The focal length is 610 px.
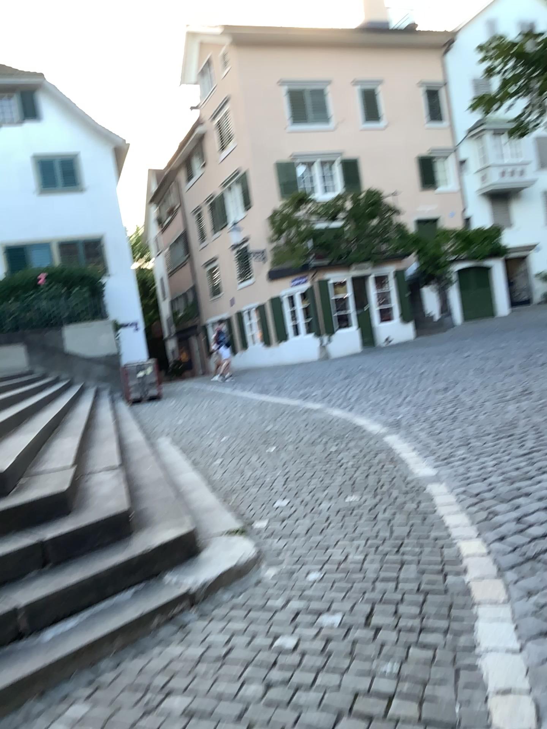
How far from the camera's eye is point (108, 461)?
15.9 feet

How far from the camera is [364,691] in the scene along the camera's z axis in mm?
2094

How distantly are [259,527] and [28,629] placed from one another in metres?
1.64

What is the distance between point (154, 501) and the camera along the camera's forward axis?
13.8ft

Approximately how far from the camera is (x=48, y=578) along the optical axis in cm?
289

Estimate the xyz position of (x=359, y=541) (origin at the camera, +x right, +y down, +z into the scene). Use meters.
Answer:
(0.50, 1.06, 3.50)

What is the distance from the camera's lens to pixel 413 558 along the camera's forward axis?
3.18m

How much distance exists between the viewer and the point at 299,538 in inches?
145

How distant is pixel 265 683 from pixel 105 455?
10.2 feet

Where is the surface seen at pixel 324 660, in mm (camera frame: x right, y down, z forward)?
(199, 1151, 2305)

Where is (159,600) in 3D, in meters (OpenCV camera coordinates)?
(-0.52, 1.13, 2.83)

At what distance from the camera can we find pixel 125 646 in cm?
260

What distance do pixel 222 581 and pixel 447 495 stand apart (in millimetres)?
1754

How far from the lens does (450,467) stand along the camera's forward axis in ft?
15.5

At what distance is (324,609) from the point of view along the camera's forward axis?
272cm

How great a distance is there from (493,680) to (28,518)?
2.47 m
